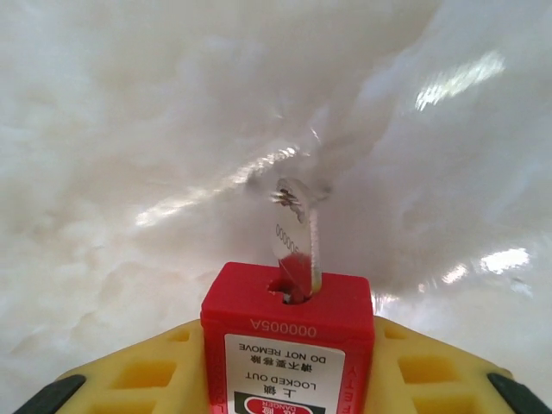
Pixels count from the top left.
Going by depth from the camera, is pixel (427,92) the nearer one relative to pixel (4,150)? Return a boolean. true
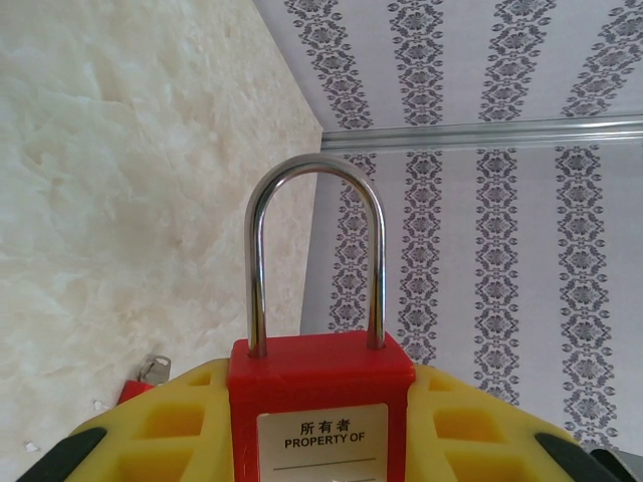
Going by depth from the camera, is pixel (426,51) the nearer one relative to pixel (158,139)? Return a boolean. false
